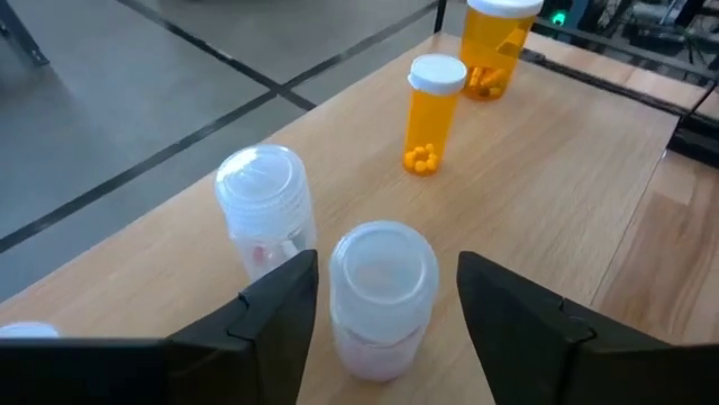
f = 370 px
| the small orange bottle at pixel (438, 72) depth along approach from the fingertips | 8.6 cm |
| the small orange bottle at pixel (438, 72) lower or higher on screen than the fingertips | higher |
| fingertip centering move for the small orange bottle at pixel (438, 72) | right: 2.6 cm / up: 5.6 cm |
